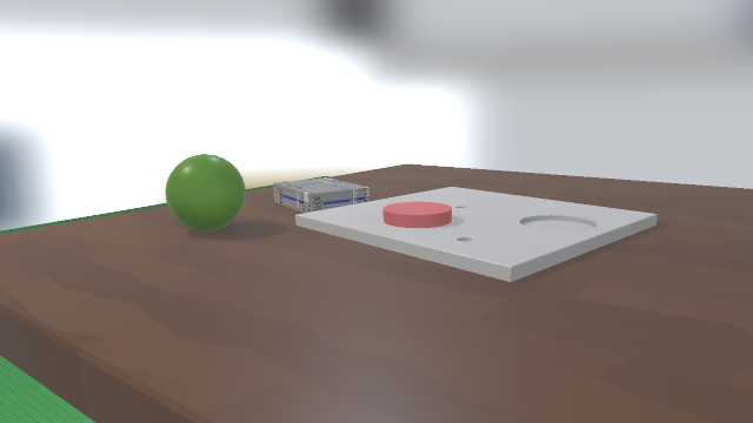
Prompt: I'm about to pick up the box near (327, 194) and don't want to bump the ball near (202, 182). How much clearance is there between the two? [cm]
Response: 6

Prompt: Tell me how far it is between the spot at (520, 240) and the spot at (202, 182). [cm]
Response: 22

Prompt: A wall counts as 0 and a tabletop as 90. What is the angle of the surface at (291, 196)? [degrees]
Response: 0

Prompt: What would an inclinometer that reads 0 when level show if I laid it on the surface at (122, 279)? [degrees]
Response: 0

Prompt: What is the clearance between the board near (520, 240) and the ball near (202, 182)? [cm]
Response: 4

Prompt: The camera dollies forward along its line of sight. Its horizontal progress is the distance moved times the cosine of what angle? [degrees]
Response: 11

